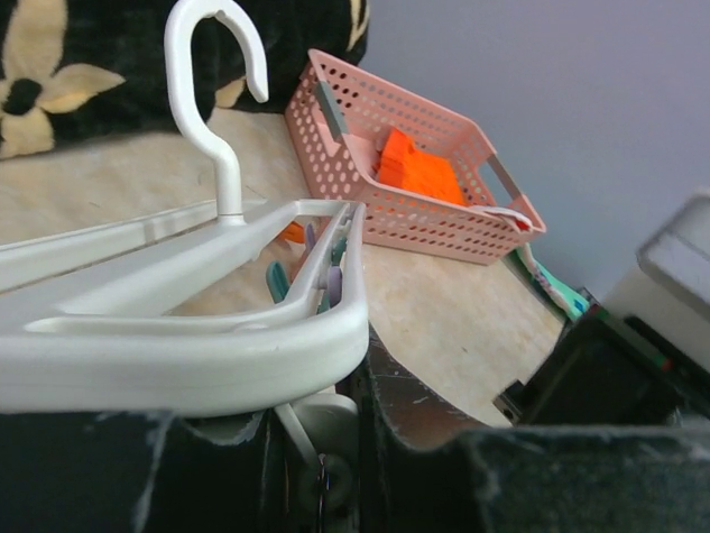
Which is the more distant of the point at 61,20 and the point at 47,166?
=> point at 47,166
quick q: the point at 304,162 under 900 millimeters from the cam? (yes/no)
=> Yes.
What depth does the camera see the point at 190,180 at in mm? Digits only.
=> 414
